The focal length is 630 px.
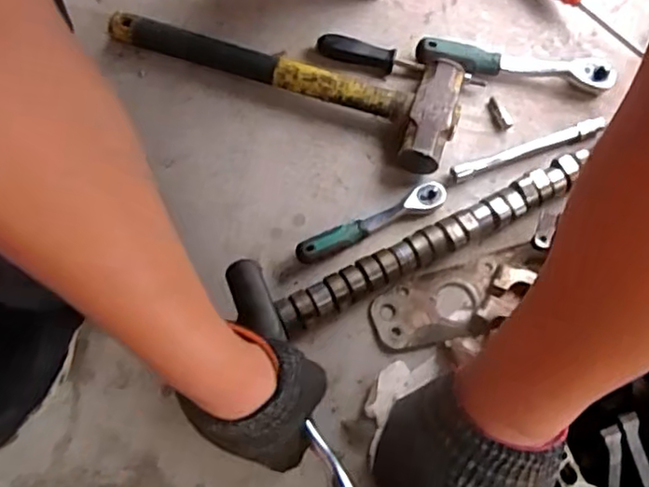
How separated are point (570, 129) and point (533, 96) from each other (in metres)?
0.052

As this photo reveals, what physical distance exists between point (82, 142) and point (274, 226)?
339 millimetres

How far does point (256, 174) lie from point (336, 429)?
25.0 centimetres

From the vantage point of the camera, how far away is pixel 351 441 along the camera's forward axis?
0.532 meters

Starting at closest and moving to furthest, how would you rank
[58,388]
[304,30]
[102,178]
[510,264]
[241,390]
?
[102,178]
[241,390]
[58,388]
[510,264]
[304,30]

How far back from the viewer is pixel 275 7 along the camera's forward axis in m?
0.681

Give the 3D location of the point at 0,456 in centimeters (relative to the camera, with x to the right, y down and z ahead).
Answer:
(-26.6, 17.5, 51.7)

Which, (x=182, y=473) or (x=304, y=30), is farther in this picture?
(x=304, y=30)

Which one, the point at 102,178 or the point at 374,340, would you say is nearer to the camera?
the point at 102,178

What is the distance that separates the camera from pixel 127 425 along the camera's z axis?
0.530m

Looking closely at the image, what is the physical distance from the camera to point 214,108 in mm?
635

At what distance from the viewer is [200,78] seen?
2.130 feet

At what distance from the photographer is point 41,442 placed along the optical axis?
52.0 centimetres

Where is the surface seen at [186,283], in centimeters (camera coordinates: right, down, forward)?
(-7.3, 2.1, 33.2)

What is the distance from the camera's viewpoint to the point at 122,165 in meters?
0.283

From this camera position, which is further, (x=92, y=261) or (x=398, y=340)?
(x=398, y=340)

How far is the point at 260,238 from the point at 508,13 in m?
0.379

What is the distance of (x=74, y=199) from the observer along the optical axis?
264 mm

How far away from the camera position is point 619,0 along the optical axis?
713 mm

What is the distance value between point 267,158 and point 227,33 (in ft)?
0.508

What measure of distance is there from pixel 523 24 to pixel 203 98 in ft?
1.174

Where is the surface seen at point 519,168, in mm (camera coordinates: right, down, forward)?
(195, -75, 626)

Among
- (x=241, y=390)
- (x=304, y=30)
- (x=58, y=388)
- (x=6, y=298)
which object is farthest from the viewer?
(x=304, y=30)
